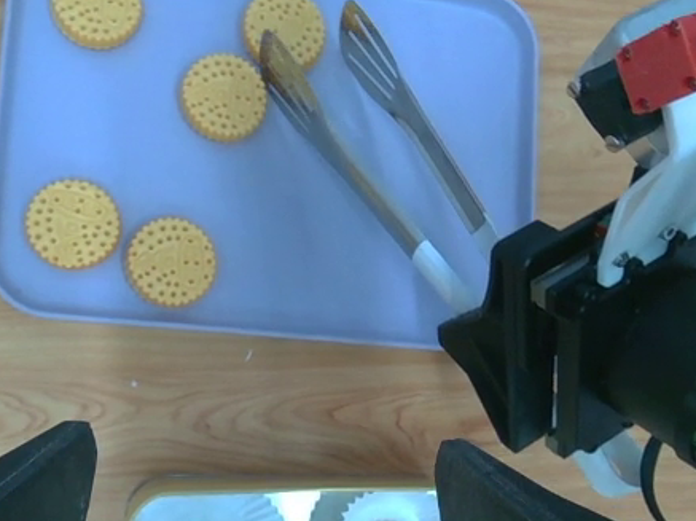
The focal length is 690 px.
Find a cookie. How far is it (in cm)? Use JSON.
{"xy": [110, 16], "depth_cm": 36.8}
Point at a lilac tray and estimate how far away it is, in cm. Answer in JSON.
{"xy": [316, 279], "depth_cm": 39.0}
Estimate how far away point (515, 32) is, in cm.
42.6
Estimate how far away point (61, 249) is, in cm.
35.6
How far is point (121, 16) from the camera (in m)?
0.369
